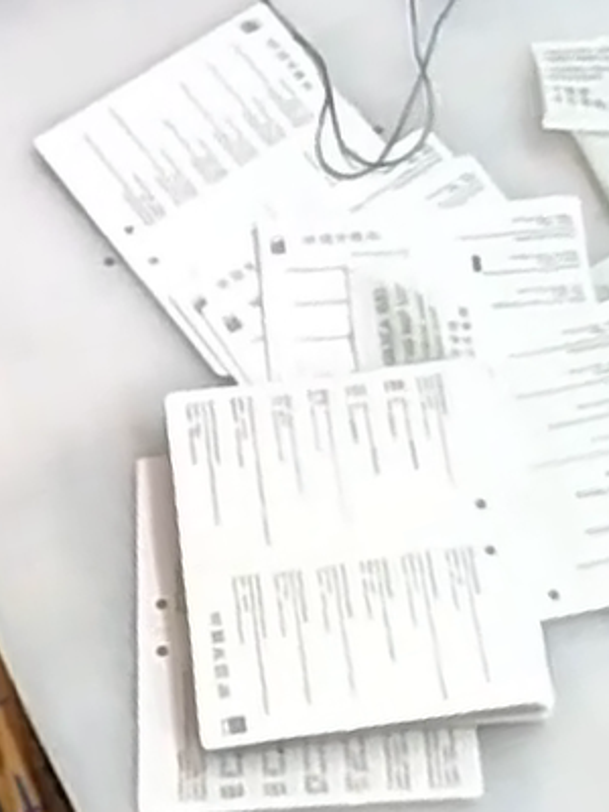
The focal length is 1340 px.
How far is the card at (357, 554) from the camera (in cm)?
37.3
